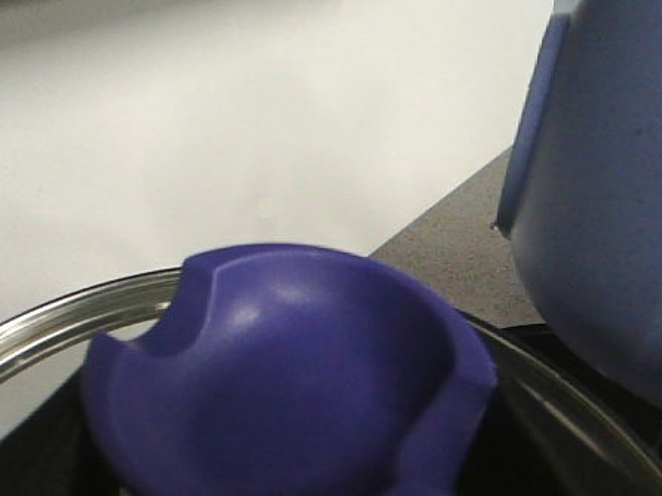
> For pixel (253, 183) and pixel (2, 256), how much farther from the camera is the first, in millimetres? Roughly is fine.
141 mm
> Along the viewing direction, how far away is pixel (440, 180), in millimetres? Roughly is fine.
716 mm
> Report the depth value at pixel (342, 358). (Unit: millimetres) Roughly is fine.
122 mm
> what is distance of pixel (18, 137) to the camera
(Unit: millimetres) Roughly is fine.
310 mm
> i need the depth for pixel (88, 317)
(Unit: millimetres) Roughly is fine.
187 mm
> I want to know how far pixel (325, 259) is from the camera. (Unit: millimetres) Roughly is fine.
131 mm
